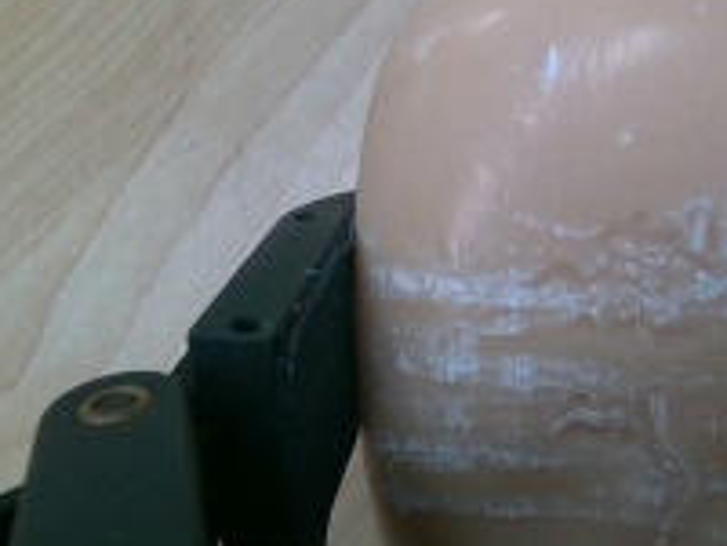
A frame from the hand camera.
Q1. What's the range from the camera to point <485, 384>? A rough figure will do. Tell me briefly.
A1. Point <485, 384> appears at a camera distance of 0.07 m.

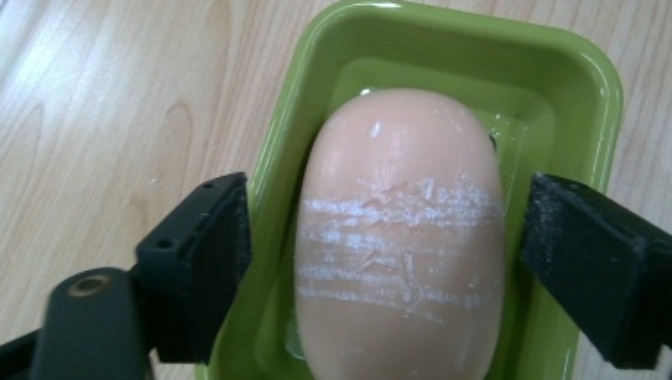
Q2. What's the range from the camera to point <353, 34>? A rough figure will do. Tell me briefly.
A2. Point <353, 34> appears at a camera distance of 0.12 m.

